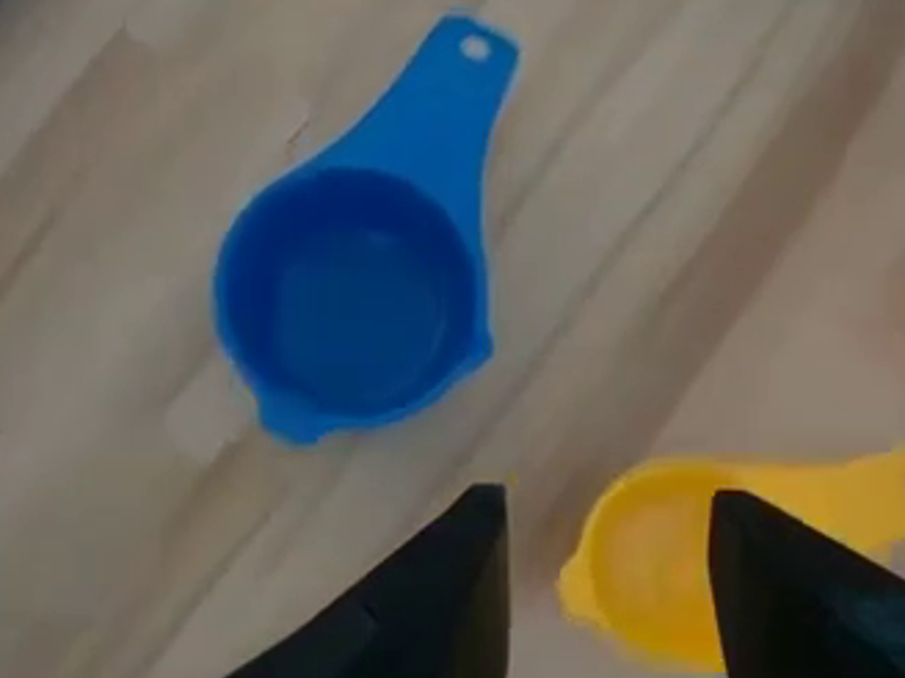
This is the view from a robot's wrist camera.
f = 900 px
(1) If the blue measuring cup were pushed farther away from the gripper in the camera view, which side of the gripper would it end up on, right or left? Return JSON.
Solution: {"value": "left"}
(2) Scrolling through this picture from its lower end, which of the handle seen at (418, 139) or the blue measuring cup do you come across first? Return JSON.
Solution: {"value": "the blue measuring cup"}
